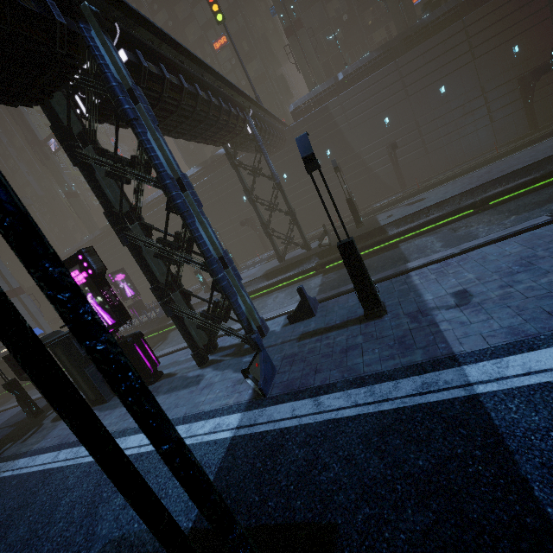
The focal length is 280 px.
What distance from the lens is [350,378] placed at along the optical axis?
20.9 ft

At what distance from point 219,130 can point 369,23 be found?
34.3 m

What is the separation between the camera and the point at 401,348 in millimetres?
6496

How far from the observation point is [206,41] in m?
39.2

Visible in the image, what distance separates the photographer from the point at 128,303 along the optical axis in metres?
47.2

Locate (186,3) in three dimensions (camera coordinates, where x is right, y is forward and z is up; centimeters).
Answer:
(-1304, 3994, 3938)

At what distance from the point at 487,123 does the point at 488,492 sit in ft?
115

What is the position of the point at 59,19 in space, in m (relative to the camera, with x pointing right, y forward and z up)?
(-5.43, 6.91, 6.42)

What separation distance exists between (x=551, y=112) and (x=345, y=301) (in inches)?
1281

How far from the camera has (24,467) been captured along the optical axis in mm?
10047

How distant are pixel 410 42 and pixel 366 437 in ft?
118

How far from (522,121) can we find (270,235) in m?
27.1

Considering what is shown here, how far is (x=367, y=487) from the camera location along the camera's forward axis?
4.04 m

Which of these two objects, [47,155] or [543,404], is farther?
[47,155]

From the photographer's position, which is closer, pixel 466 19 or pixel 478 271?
pixel 478 271

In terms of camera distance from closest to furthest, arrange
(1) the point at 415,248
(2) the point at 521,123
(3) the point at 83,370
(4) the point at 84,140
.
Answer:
1. (4) the point at 84,140
2. (3) the point at 83,370
3. (1) the point at 415,248
4. (2) the point at 521,123

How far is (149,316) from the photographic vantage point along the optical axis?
2795 cm

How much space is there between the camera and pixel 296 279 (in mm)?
20031

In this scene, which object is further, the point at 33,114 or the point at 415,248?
the point at 33,114

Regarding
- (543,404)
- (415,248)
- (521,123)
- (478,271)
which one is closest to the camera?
(543,404)

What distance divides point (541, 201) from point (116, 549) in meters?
19.6

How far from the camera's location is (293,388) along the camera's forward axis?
7.01m

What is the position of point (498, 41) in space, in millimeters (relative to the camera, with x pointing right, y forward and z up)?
(20205, 25109, 21382)
